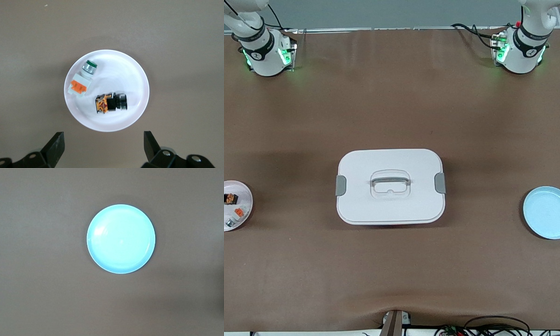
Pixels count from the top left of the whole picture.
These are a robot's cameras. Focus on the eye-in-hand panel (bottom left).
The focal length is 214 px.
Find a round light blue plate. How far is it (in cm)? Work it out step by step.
Pixel: (121, 238)
Opposite edges: (120, 204), (120, 274)
Apparent span = 274 - 204 = 70 px
True span ≈ 18.6 cm
Depth = focal length · true span / apparent span = 214 · 18.6 / 70 = 56.9 cm
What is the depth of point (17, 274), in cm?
60.1
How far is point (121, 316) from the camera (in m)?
0.626
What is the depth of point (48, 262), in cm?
59.9
